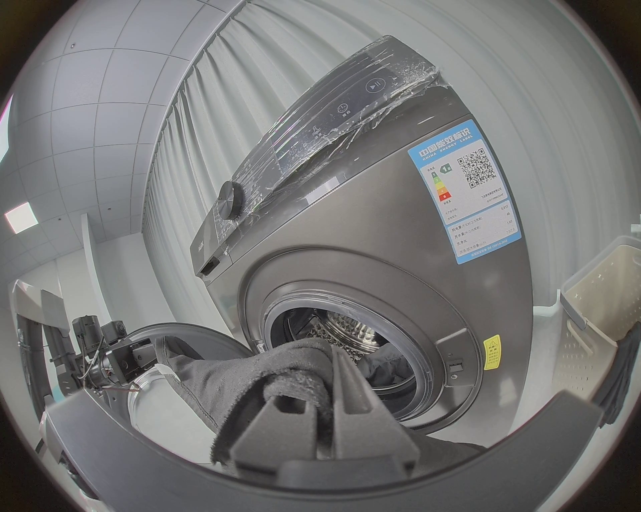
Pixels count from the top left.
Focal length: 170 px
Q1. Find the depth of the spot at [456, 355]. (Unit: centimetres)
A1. Maybe 15.6 cm.

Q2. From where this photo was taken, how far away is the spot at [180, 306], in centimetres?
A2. About 237.5 cm from the camera.

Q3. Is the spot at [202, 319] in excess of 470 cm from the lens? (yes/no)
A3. no

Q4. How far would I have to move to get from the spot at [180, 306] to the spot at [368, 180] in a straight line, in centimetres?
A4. Close to 341.2 cm.

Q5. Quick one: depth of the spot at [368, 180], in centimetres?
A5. Approximately 14.8 cm.

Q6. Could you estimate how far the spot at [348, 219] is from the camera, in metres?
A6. Around 0.169 m.

